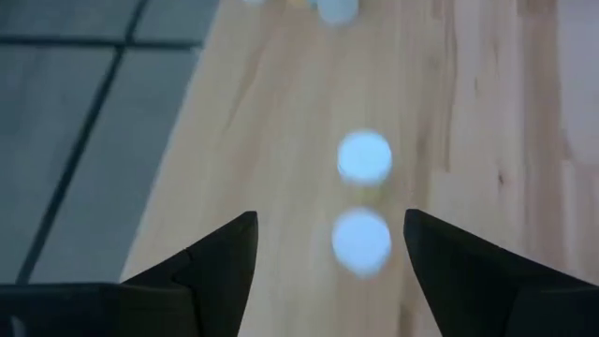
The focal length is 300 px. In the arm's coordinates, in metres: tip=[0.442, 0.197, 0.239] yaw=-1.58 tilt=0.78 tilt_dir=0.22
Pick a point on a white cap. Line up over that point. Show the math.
White cap: at (360, 230)
Where the gripper would land: (340, 239)
Offset right in the picture ≈ 0.010 m
Offset up in the picture ≈ 0.003 m
Picture right, in the arm's axes = (cos(yaw), sin(yaw)) = (cos(-1.58), sin(-1.58)) = (-0.009, -1.000)
Picture up, in the arm's axes = (-sin(yaw), cos(yaw)) = (1.000, -0.009)
Move = offset right × picture right + offset up × picture up = 0.010 × (-0.009, -1.000) + 0.003 × (1.000, -0.009) = (0.003, -0.010) m
New position = tip + move = (0.442, 0.197) + (0.003, -0.010) = (0.445, 0.187) m
Length of the move = √(0.003² + (-0.010)²) = 0.010 m
Lined up to begin with (within 0.02 m)? 0.010 < 0.02, so yes
